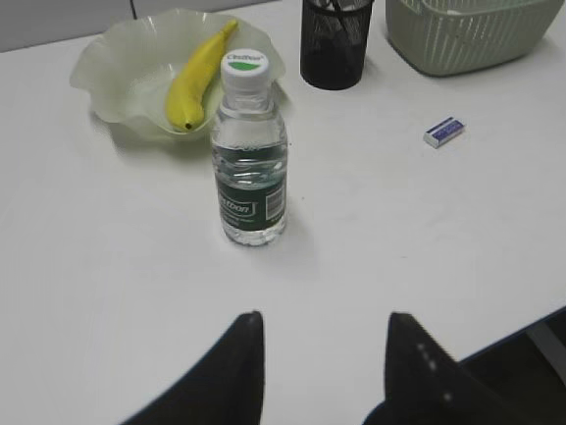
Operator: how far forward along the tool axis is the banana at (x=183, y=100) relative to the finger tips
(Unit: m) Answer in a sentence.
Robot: The axial distance from the jaws to the banana at (x=183, y=100) is 0.378 meters.
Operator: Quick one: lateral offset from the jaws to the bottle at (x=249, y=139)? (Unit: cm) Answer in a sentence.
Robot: With respect to the gripper tips, the lateral displacement of the bottle at (x=249, y=139) is 4.9 centimeters to the left.
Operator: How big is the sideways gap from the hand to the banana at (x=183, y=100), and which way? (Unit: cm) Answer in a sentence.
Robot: Laterally, the banana at (x=183, y=100) lies away from the gripper tips by 13.1 centimeters to the left.
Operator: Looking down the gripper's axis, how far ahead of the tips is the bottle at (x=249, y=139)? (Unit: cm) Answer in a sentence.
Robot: Along the tool axis, the bottle at (x=249, y=139) sits beyond the tool tip by 23.3 centimeters.
